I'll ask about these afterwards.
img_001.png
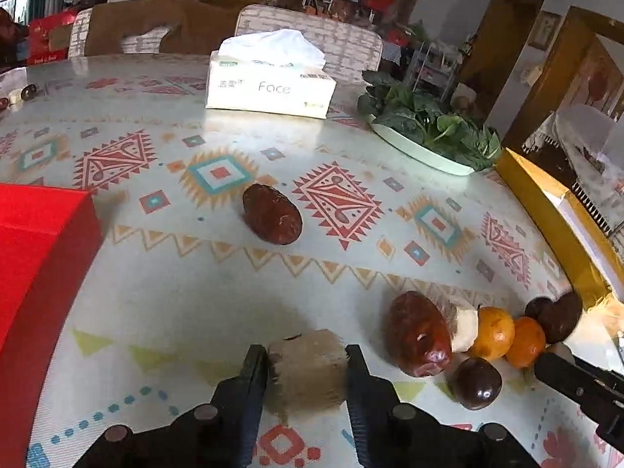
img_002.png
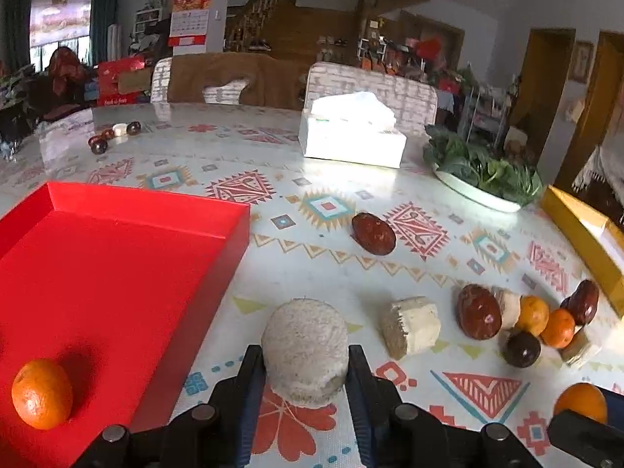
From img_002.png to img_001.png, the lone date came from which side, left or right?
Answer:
right
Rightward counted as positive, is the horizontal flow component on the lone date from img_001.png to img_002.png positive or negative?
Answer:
positive
